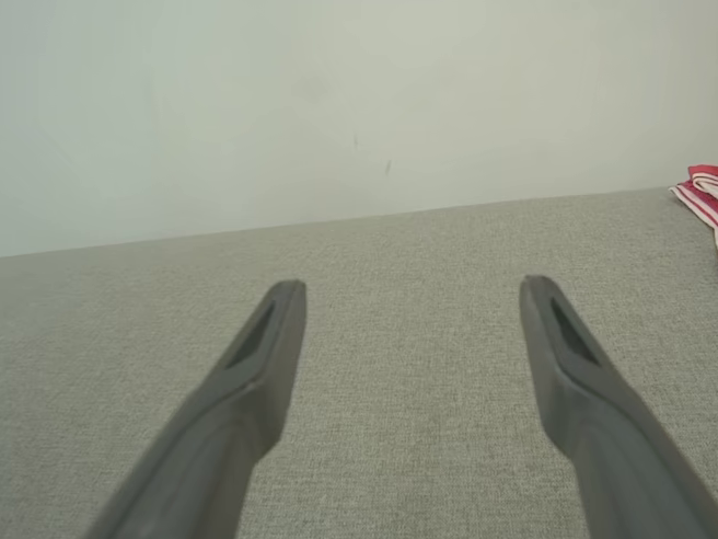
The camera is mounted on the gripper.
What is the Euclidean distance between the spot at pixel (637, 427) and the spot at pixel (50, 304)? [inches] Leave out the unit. 17.2
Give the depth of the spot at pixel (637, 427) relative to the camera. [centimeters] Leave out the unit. 7.1
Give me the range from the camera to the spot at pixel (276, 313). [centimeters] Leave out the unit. 9.8
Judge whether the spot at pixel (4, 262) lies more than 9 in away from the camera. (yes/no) Yes.
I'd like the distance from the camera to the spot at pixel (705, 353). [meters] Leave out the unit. 0.245
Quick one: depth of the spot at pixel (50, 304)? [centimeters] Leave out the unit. 42.2
